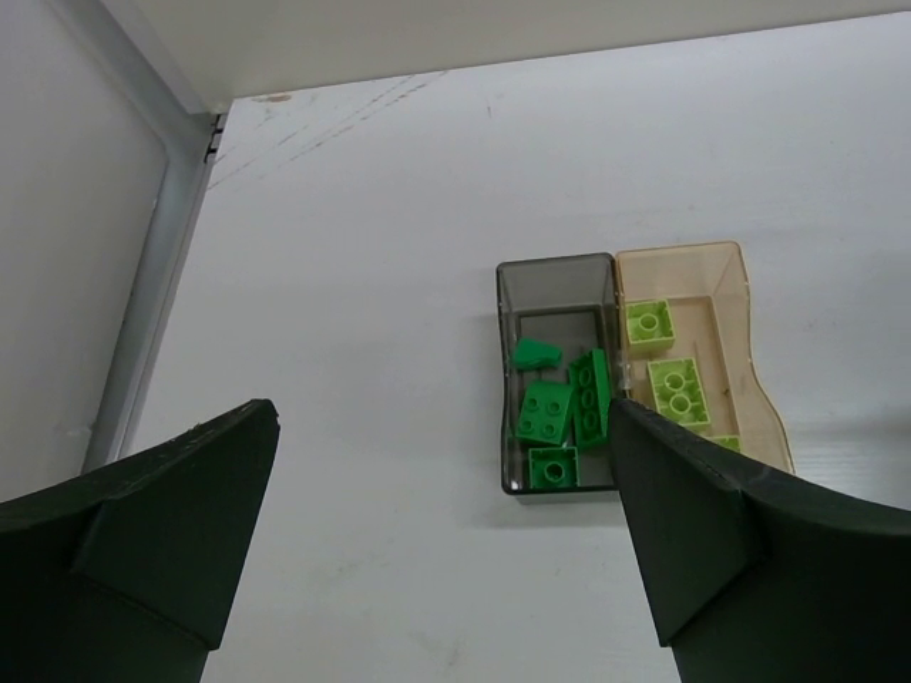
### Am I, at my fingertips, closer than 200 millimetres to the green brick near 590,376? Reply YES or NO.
NO

